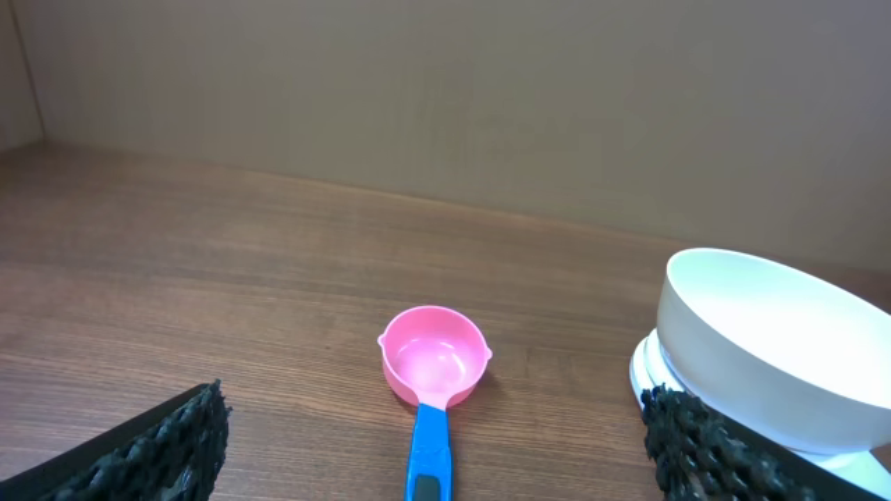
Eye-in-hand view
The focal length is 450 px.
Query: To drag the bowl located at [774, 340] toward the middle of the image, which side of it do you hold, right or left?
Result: left
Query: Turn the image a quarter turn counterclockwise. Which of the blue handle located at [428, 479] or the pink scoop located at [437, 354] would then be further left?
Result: the pink scoop
